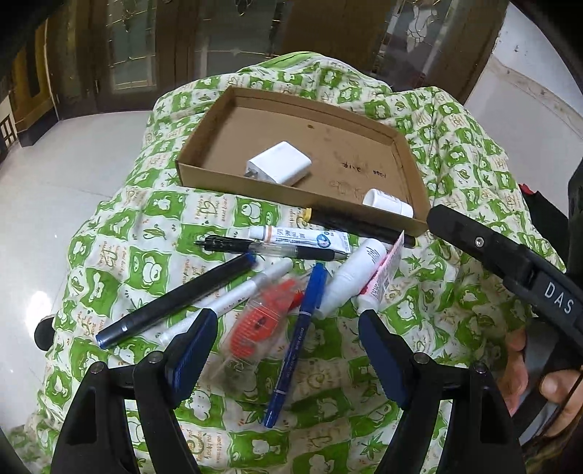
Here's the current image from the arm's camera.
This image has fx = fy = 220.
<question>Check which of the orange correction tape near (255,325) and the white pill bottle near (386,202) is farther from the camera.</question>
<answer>white pill bottle</answer>
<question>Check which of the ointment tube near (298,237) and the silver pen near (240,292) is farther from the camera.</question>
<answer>ointment tube</answer>
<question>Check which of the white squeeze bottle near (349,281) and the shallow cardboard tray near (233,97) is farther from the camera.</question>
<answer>shallow cardboard tray</answer>
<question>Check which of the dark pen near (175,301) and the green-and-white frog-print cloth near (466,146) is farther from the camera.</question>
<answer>green-and-white frog-print cloth</answer>
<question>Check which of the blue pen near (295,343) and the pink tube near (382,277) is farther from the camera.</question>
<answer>pink tube</answer>
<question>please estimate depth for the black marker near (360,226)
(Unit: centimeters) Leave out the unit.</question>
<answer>23.6</answer>
